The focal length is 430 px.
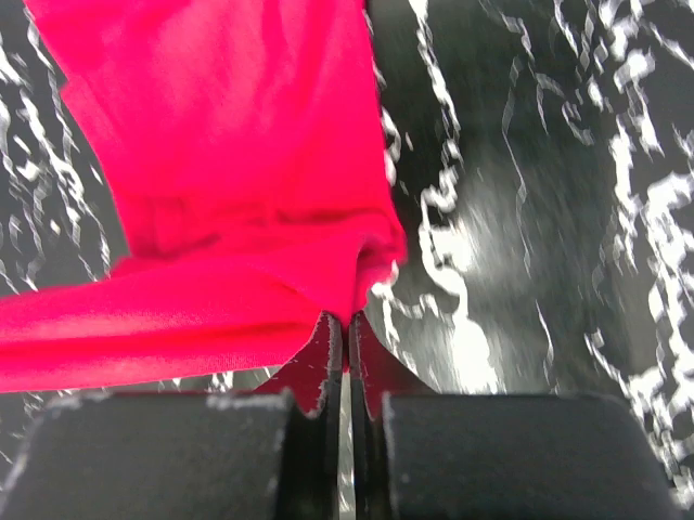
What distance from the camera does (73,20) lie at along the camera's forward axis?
29.0 centimetres

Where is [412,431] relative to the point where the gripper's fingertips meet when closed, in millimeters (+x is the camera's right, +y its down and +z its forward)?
(6, -6, -117)

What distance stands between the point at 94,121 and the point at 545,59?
0.306 m

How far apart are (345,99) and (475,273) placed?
14.1 centimetres

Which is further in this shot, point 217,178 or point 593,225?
point 217,178

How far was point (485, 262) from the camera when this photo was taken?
28.1 centimetres

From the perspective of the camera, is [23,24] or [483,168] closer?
[483,168]

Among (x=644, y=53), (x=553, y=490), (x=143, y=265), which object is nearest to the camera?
(x=553, y=490)

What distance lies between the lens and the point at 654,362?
0.888ft

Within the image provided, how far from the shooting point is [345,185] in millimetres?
276

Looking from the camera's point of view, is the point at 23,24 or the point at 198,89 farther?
the point at 23,24

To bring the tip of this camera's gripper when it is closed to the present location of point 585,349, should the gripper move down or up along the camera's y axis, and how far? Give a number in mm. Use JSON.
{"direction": "down", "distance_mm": 37}

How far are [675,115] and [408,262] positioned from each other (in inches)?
7.08

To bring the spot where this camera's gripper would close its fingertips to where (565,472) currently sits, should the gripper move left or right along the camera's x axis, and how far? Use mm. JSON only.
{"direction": "right", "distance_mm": 17}

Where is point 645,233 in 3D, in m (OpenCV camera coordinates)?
(0.182, -0.019, 0.260)

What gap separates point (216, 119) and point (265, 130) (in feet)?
0.118

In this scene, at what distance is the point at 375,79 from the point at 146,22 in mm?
159

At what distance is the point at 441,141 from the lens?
10.76 inches

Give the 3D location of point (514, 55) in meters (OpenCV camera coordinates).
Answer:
(0.100, -0.128, 0.257)

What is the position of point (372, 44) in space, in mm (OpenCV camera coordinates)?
(14, -141, 271)

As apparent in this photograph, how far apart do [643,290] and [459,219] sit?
123mm

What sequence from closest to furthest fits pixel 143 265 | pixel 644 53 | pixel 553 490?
pixel 553 490 → pixel 644 53 → pixel 143 265

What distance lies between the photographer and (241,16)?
0.271 metres

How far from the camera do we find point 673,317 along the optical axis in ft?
0.867

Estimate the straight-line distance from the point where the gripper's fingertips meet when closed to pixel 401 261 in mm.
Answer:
148

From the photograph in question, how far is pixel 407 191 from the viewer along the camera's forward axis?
0.928ft

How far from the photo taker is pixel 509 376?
29.0 centimetres
